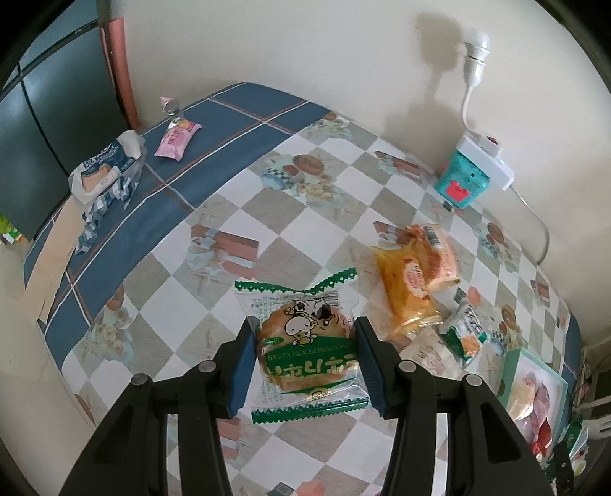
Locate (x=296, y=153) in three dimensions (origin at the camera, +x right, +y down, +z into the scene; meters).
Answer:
(-0.013, -0.177, 0.352)

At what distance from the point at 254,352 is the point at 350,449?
19.1 cm

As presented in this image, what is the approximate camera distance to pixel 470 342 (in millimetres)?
223

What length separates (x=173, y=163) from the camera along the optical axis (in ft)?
1.034

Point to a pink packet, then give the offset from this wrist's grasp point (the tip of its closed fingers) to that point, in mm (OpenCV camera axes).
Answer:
[178,139], offset (-204, -233, 172)

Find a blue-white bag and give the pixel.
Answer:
(105, 168)

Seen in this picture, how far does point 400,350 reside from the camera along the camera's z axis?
0.239m

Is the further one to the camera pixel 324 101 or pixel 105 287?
pixel 324 101

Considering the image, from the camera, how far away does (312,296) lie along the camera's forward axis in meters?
0.109

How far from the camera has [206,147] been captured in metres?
0.337

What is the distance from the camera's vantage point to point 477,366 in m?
0.237

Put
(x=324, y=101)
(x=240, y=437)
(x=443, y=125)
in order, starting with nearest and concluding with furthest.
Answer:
(x=240, y=437)
(x=443, y=125)
(x=324, y=101)

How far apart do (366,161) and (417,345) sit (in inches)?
11.84

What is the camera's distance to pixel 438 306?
0.269 m

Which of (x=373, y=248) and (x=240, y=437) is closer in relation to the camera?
(x=240, y=437)

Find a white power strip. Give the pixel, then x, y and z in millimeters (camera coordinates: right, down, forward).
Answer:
(485,160), at (291, -164, 267)

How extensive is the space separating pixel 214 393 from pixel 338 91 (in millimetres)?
528

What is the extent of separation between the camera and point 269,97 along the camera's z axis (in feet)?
1.432

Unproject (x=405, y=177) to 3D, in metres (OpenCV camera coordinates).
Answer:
(0.179, -0.149, 0.367)

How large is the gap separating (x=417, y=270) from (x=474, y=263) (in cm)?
16.8
